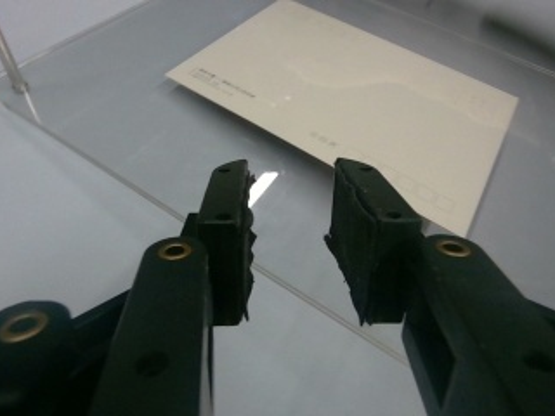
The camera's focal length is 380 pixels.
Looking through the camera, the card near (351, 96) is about 25.7 cm away.
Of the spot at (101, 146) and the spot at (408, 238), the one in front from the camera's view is the spot at (408, 238).
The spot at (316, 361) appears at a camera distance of 15.8 cm.
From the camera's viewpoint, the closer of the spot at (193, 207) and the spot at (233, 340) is the spot at (233, 340).
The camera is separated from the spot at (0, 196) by 16.6 cm.
